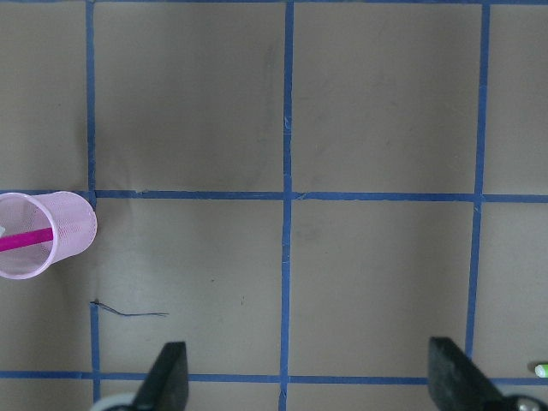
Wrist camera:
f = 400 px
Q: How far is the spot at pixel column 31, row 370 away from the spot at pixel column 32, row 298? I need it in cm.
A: 9.9
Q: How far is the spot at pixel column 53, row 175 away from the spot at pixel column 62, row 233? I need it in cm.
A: 11.7
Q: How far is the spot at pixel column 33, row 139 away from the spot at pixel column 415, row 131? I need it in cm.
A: 47.8
